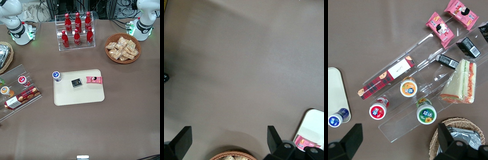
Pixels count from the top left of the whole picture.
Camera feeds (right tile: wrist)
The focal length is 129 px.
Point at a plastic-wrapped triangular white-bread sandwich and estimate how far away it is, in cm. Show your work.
Location: (460, 83)
Edge pixels: (448, 79), (475, 82)
Size in the image = sqrt((475 - 448)^2 + (82 - 79)^2) = 27 px
True size ≈ 7.7 cm
Distance = focal length * true size / size in the image = 129 * 7.7 / 27 = 36.8 cm
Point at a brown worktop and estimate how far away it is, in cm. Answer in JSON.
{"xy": [351, 37], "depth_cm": 54.7}
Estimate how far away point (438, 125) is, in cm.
13.1
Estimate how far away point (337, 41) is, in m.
0.55
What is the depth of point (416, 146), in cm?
63.4
